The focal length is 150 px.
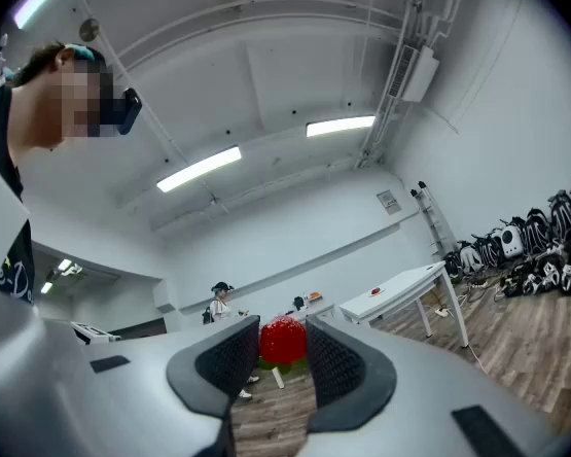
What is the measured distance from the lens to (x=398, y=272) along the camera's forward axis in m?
2.669

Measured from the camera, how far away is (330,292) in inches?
103.50

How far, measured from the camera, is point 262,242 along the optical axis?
2.964m

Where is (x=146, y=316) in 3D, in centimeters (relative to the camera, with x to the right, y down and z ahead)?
(-299.6, 185.2, 236.7)

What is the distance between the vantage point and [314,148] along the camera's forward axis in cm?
294.2

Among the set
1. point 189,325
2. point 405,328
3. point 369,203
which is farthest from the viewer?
point 369,203

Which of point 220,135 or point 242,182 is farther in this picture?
point 242,182

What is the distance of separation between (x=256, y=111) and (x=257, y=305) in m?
3.173

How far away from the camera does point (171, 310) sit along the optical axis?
2.438 meters

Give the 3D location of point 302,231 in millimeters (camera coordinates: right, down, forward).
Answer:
(340, 49, 3013)

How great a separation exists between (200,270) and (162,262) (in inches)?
34.66

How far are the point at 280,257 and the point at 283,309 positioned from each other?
93.8 centimetres

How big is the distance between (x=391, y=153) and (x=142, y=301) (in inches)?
267.18

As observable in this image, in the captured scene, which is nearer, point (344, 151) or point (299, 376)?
point (299, 376)

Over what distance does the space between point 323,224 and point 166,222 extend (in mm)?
3225

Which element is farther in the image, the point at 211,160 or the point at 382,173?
the point at 382,173

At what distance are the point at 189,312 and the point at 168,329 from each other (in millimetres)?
583

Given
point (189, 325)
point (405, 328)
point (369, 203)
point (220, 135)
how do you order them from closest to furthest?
point (405, 328), point (220, 135), point (189, 325), point (369, 203)

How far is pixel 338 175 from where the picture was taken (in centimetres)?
349.6

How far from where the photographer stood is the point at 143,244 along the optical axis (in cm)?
232.8

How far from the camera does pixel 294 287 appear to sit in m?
2.703

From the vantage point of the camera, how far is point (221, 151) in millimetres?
1790

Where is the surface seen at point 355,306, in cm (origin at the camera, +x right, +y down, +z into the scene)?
(55.9, 61.0, 109.2)
